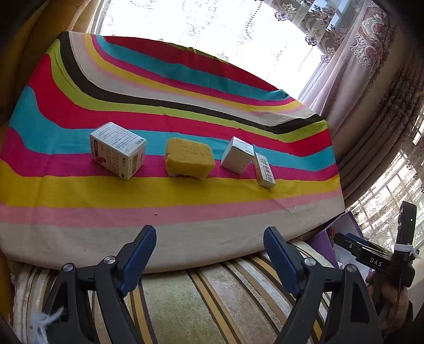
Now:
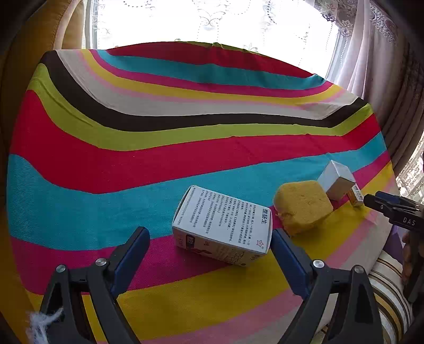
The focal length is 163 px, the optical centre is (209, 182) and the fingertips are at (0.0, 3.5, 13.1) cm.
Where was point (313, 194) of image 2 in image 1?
[197, 149]
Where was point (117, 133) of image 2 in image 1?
[87, 97]
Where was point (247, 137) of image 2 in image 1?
[176, 117]
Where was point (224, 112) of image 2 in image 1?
[173, 100]
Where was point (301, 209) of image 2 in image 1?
[177, 153]
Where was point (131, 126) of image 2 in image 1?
[99, 96]
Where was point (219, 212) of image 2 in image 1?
[115, 133]
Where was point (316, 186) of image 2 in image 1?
[205, 147]
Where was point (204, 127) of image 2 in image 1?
[148, 106]
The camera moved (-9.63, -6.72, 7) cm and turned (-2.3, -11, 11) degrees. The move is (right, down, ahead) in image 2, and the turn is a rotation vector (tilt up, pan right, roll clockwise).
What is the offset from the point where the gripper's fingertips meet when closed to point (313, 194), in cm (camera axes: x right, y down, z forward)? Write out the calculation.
Match in image 1: (197, 149)
Lens distortion: too large to triangulate
Depth by eye ≈ 15.0 cm
Right of the camera ≈ 11.3 cm
Down from the camera ≈ 1.2 cm
Offset = (right, down, depth) − fingertips = (11.3, 1.2, 15.0) − (0.0, 3.5, 13.1) = (11.3, -2.3, 1.9) cm
Between the fingers? no
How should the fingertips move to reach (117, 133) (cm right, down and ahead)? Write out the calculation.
Match in image 1: (87, 97)
Lens distortion: too large to triangulate
Depth by eye ≈ 20.6 cm
Right of the camera ≈ -13.6 cm
Down from the camera ≈ -7.3 cm
Offset = (right, down, depth) − fingertips = (-13.6, -7.3, 20.6) − (0.0, 3.5, 13.1) = (-13.6, -10.8, 7.5) cm
Between the fingers? no
